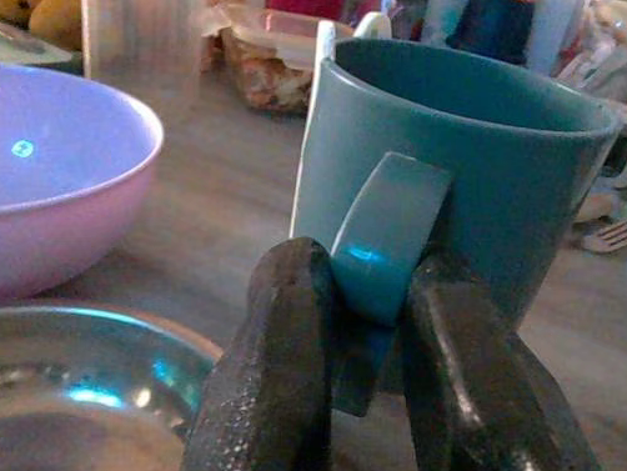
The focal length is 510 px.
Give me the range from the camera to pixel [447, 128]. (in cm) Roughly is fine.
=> about 10 cm
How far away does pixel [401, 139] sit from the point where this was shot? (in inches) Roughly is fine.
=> about 4 in
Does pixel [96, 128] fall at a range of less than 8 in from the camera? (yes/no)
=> no
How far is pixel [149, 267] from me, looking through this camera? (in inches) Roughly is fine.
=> about 9 in
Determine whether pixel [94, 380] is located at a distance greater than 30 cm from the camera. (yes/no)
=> no
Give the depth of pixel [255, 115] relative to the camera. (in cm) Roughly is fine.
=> about 43 cm
